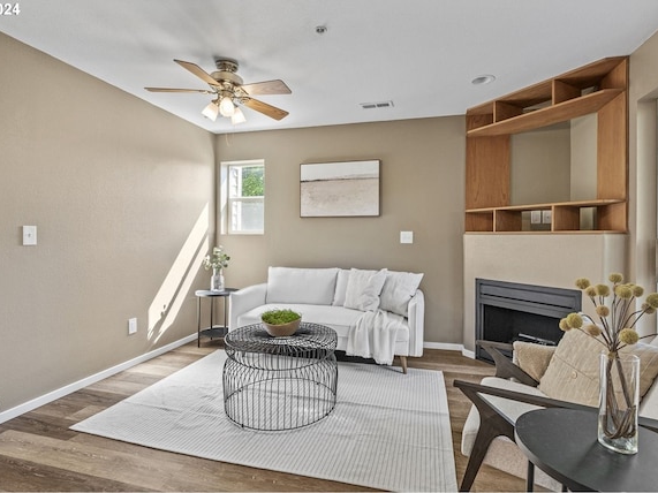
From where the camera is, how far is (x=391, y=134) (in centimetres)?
390

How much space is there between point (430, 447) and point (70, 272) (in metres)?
2.85

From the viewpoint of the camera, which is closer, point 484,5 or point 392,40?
point 484,5

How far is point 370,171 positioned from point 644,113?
7.63ft

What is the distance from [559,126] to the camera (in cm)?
331

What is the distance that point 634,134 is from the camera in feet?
8.02

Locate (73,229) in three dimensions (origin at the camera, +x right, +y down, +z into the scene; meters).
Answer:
(-1.98, -0.13, 2.75)

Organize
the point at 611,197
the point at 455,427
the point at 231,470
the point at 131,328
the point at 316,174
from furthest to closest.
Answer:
the point at 316,174 → the point at 131,328 → the point at 611,197 → the point at 455,427 → the point at 231,470

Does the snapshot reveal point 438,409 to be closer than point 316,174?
Yes

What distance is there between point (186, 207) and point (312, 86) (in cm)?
200

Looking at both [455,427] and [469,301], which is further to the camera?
[469,301]

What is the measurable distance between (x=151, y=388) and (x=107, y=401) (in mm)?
293

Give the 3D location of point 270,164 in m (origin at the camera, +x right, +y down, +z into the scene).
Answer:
(-0.72, -1.02, 4.32)

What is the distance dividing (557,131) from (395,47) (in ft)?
6.58

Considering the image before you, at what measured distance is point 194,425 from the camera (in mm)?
2241

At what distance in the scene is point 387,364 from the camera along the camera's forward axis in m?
3.06

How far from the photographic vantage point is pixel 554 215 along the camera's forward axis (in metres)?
2.84

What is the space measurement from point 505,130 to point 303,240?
244 cm

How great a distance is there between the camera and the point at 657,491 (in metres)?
0.83

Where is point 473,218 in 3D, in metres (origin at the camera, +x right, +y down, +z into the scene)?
(1.52, -0.30, 3.65)

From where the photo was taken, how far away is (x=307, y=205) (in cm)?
416

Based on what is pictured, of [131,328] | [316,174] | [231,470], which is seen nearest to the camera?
[231,470]

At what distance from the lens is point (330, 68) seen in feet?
8.81
